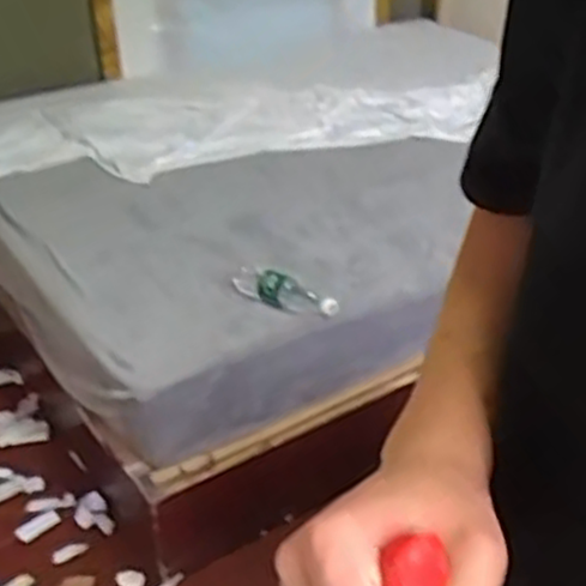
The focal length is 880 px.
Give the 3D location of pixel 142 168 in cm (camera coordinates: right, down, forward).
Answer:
(-36.8, -30.5, 220.0)

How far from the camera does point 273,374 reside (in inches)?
65.11

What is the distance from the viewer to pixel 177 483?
160.1cm

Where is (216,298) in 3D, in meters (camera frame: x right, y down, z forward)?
(-0.156, 0.013, 1.821)

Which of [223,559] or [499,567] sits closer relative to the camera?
[499,567]

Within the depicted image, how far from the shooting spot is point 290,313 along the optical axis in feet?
5.616

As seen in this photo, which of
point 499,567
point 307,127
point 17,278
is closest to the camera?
point 499,567

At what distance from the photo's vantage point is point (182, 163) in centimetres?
230.9

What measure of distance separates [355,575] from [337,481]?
155.1 centimetres

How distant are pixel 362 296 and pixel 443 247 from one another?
0.269 metres

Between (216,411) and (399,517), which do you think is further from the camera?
(216,411)

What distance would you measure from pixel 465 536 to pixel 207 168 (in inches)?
81.88

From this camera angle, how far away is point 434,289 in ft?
6.050

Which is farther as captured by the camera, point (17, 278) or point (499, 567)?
point (17, 278)

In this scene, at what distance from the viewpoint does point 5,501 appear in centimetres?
186.0

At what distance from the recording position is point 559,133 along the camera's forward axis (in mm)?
336

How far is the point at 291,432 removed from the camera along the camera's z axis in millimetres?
1701

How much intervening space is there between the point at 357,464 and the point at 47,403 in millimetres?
750

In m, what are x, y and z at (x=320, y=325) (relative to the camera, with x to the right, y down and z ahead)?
(0.054, 0.063, 1.699)

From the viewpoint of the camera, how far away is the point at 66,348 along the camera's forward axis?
1.685 meters

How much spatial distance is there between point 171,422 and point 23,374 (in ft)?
2.559

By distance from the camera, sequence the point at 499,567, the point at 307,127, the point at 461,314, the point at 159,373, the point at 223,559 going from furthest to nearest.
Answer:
the point at 307,127, the point at 223,559, the point at 159,373, the point at 461,314, the point at 499,567

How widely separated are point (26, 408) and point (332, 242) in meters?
0.808
